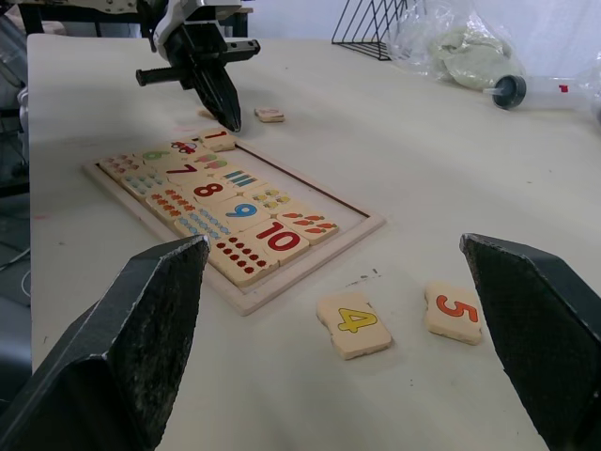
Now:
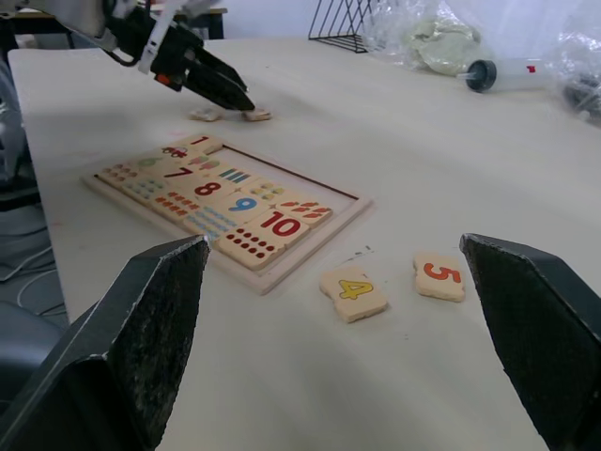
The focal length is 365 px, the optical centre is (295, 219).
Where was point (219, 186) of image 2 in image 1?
[221, 188]
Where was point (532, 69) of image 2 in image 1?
[565, 89]
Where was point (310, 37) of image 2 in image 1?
[333, 41]
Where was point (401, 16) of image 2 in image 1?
[429, 25]
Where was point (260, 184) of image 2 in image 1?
[265, 190]
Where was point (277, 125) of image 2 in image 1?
[290, 128]
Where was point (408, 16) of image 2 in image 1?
[435, 25]
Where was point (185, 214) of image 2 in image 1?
[178, 215]
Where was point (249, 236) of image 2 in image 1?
[241, 247]
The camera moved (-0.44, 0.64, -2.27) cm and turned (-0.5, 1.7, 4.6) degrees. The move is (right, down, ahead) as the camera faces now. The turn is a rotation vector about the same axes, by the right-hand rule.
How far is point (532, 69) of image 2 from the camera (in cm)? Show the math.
Same point in image 1: (565, 89)
Lens distortion: too large to triangulate
Depth ≈ 55.4 cm
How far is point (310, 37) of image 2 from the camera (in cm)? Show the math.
Same point in image 1: (333, 41)
Lens distortion: small
Corrected for the turn = (333, 41) rotated by (0.5, -1.7, -4.6) degrees = (308, 35)
Shift in x = 308 - 310 = -2 px, too small to triangulate
Depth ≈ 93.2 cm
